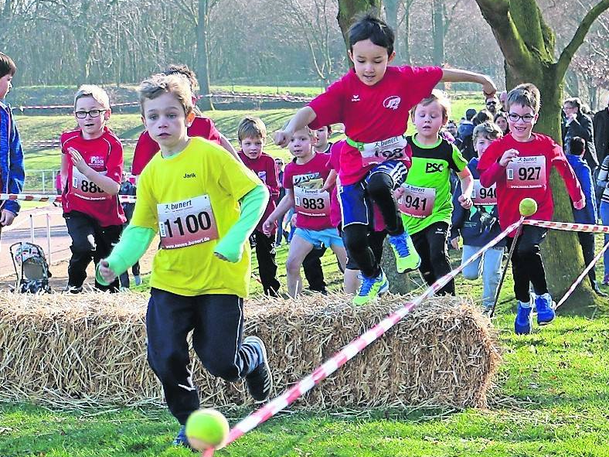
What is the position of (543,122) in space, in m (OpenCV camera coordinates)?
(2.71, -1.20, 21.72)

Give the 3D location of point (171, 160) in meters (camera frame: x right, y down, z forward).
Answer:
(-0.71, -0.36, 10.18)

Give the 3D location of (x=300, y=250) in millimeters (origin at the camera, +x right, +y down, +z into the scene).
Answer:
(-41, 206, 18256)

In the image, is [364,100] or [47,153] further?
[47,153]

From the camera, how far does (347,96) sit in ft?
42.8

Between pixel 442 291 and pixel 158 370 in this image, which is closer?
pixel 158 370

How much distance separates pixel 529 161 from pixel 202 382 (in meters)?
3.98

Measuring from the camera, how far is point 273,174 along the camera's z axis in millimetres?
18926

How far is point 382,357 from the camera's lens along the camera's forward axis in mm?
13178

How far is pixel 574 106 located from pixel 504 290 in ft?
21.1

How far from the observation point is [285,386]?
1342 centimetres

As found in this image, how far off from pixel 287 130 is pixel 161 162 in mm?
1697

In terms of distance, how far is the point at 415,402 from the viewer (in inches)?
518

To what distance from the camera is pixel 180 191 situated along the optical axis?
1008 centimetres

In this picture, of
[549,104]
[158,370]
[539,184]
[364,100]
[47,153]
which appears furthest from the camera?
[47,153]

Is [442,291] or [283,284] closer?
[442,291]

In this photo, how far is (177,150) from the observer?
1025 centimetres

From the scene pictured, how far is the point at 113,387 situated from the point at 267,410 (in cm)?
638

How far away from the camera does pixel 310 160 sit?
1792cm

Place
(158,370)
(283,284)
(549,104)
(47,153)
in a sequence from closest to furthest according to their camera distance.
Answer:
(158,370) < (549,104) < (283,284) < (47,153)

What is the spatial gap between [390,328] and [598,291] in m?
10.8

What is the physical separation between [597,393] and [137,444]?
409 cm

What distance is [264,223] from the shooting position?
18.4 m
